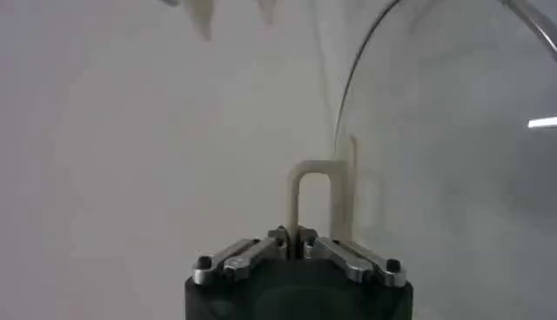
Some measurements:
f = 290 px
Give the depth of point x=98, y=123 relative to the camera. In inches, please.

21.0 in

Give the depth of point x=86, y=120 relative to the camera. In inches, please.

21.0 in

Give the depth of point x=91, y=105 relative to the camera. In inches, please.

21.0 in

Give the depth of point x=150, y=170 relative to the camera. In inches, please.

21.1 in

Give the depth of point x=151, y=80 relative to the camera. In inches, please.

20.7 in

